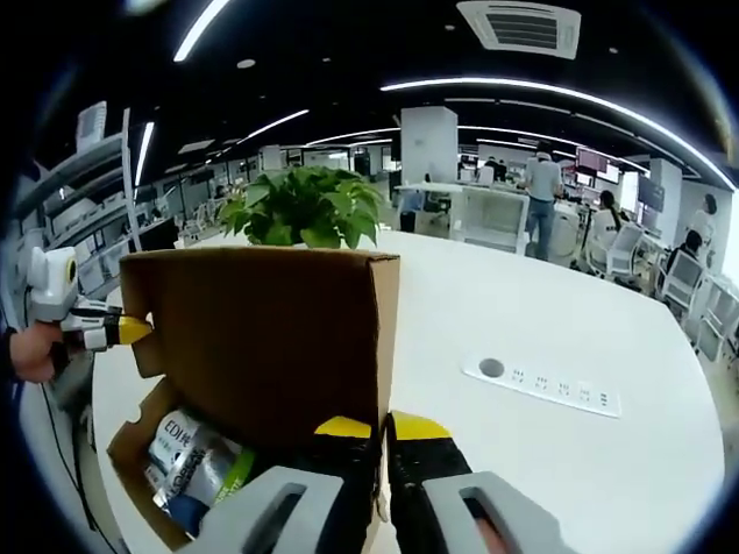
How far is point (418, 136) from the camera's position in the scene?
4.735 m

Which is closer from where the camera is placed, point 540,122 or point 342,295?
point 342,295

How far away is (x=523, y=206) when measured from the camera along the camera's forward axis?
4.317 feet

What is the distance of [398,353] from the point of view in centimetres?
37.9

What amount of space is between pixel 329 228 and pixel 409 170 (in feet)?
16.985

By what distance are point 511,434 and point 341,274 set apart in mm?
301

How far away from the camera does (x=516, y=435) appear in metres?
0.216

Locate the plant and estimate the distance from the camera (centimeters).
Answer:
(305, 207), 47.6 centimeters

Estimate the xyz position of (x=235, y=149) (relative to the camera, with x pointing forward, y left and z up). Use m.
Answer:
(4.846, 3.314, 3.210)

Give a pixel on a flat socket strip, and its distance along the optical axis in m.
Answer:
(542,388), 0.271 m

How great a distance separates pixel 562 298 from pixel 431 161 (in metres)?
5.136

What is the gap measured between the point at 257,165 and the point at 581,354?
21.749 feet

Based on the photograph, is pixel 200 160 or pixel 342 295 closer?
pixel 342 295

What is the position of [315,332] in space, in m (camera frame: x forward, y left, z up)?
(0.086, 0.019, -0.020)

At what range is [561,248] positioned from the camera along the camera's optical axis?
2.199m

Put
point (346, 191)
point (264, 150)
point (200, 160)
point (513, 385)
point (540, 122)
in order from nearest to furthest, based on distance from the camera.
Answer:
1. point (513, 385)
2. point (346, 191)
3. point (540, 122)
4. point (200, 160)
5. point (264, 150)

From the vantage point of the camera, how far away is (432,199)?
411.8cm

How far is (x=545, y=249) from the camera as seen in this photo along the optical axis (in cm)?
217.0

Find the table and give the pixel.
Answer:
(602, 463)

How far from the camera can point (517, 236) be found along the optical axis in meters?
1.441
